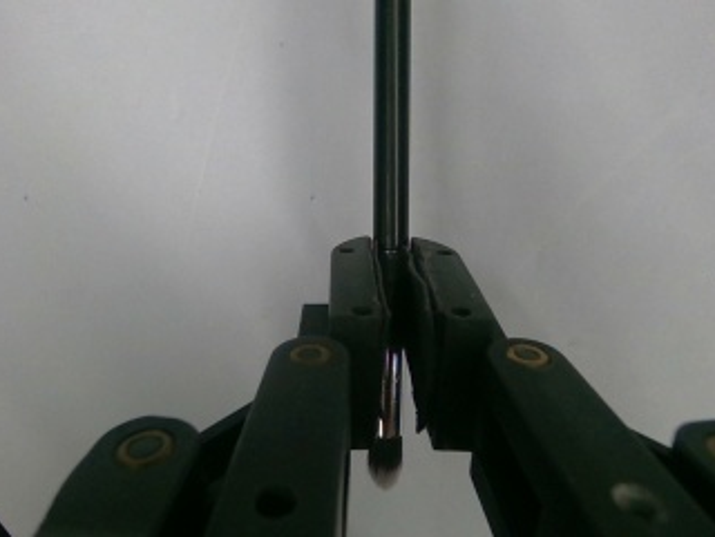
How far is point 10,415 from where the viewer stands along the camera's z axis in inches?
5.43

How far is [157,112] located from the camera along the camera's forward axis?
0.432ft

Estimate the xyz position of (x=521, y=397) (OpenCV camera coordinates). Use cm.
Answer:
(2.1, 1.7, 6.3)

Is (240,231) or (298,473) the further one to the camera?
(240,231)

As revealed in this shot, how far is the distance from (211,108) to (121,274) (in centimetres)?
5.3

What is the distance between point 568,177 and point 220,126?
0.099 metres

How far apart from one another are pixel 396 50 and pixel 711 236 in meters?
0.119

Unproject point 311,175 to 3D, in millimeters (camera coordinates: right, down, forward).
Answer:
(-13, -26, 135)

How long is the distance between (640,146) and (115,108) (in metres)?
0.148

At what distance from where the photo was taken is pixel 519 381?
0.218ft

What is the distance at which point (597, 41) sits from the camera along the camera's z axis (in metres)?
0.136

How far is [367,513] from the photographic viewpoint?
14.6 cm

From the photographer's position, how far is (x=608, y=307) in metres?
0.144

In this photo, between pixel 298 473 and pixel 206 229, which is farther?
pixel 206 229

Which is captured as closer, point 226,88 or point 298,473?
point 298,473

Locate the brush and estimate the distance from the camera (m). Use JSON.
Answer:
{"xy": [392, 124], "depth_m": 0.084}

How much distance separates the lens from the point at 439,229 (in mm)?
139

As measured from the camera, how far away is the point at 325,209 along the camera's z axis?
5.38 inches
